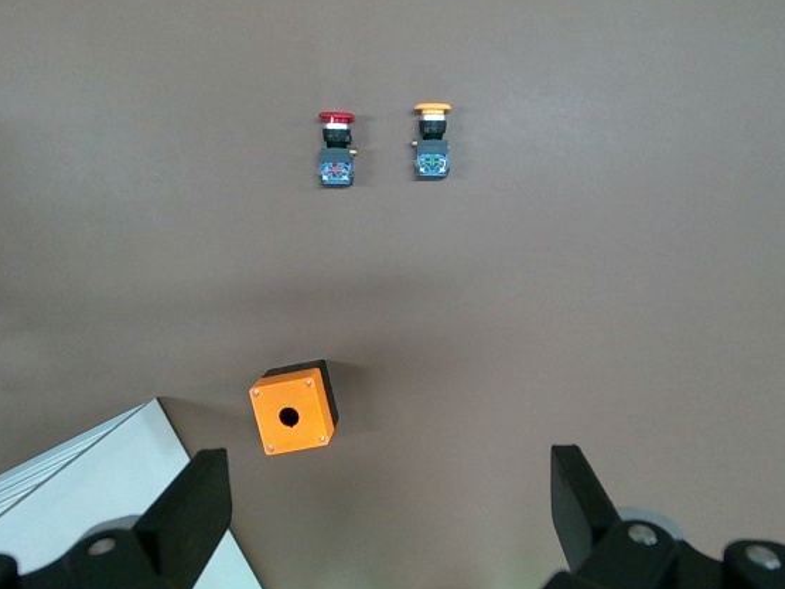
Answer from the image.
Q: How far is the orange box near (292, 397) from the end effector fingertips? Reply in plain English.
A: About 17.6 inches straight-line.
